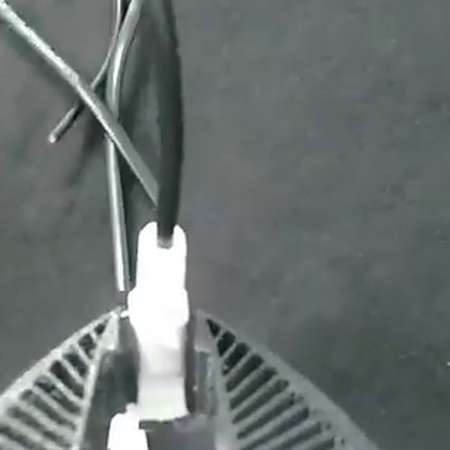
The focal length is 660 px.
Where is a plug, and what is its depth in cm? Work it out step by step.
Pixel: (158, 288)
Endpoints: (159, 245), (159, 421)
Span in the image = 421 − 245 = 176 px
Physical span ≈ 3.4 cm
Distance = focal length × physical span / span in the image = 660 × 3.4 / 176 = 12.8 cm
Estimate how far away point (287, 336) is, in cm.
18.8
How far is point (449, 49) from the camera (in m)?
0.21
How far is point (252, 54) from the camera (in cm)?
21.9
